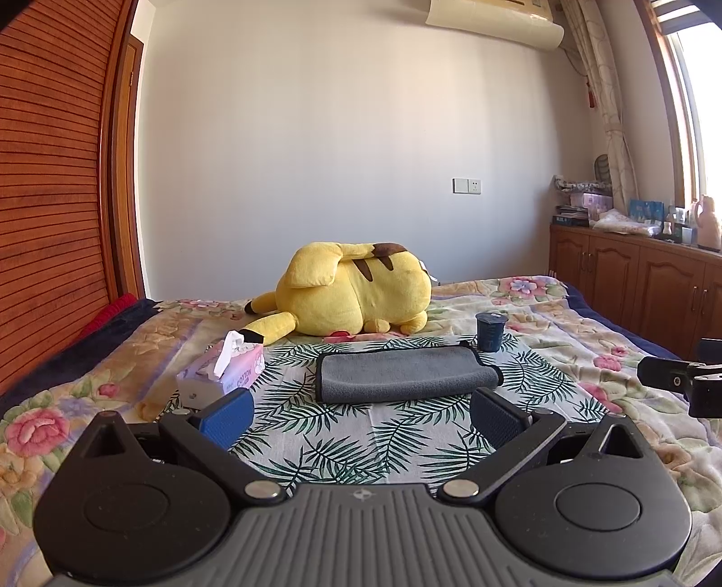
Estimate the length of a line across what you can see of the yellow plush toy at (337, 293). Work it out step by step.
Real size ≈ 21.1 cm
Opposite edges: (333, 243), (340, 330)
Size in pixels = √((340 - 333)² + (330 - 243)²) = 87 px
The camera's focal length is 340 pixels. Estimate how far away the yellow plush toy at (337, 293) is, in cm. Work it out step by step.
Distance from the camera = focal length × real size / size in pixels = 340 × 21.1 / 87 = 82.5 cm
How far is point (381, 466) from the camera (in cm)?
34.9
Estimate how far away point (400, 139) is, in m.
1.630
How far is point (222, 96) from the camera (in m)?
1.458
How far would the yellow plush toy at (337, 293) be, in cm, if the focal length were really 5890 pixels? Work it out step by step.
Distance from the camera = focal length × real size / size in pixels = 5890 × 21.1 / 87 = 1428.5 cm
